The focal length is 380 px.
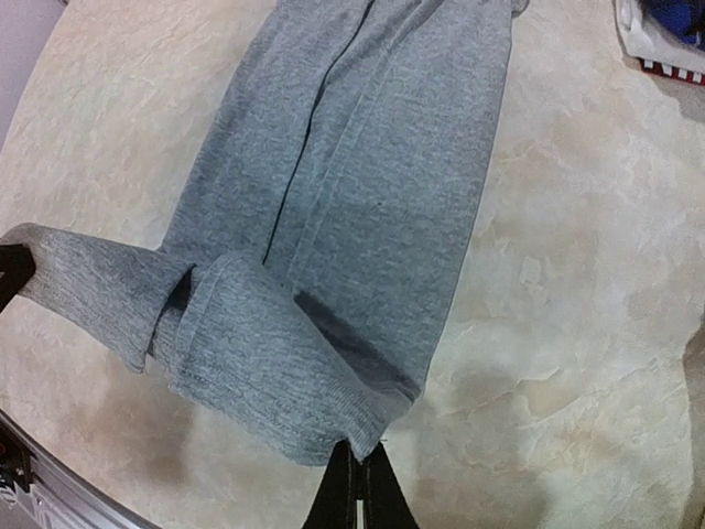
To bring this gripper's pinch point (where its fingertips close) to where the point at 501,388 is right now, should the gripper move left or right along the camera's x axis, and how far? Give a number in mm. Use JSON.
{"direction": "right", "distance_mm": 89}

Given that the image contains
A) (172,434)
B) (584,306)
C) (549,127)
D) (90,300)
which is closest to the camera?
(90,300)

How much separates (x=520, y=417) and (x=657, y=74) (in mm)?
284

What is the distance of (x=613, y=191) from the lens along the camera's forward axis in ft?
0.684

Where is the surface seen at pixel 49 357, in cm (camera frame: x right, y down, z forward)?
(-33.3, 10.3, 30.7)

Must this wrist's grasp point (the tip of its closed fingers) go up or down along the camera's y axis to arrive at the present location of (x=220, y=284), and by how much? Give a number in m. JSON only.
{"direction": "up", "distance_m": 0.044}

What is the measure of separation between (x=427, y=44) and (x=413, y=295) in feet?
0.633

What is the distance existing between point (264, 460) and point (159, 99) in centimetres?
33.8

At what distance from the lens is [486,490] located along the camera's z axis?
0.200 m

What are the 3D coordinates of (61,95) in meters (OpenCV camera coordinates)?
(-0.411, -0.235, 0.378)

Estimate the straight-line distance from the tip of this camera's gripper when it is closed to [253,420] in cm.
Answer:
4.3

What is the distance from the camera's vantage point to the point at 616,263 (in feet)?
0.664

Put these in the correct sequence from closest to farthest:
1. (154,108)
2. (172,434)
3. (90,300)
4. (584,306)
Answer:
(90,300)
(584,306)
(172,434)
(154,108)

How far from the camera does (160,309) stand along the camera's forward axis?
143 mm

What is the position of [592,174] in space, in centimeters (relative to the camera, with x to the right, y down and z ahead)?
(16.0, -6.0, 21.4)

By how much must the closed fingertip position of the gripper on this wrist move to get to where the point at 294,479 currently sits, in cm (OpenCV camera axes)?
(-4.3, 9.8, 13.7)

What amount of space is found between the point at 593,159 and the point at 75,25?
2.395ft

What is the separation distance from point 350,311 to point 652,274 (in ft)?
0.672

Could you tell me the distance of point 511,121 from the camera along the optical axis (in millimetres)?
232

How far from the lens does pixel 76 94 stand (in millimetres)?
365

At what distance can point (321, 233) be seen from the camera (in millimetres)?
247

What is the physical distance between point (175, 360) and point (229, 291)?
0.120 feet

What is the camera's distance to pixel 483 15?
245mm

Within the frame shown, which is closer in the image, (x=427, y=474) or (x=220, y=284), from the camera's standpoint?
(x=220, y=284)

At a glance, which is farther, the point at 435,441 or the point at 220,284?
the point at 435,441

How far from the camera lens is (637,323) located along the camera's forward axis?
0.633 feet

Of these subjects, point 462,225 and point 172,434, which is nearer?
point 462,225
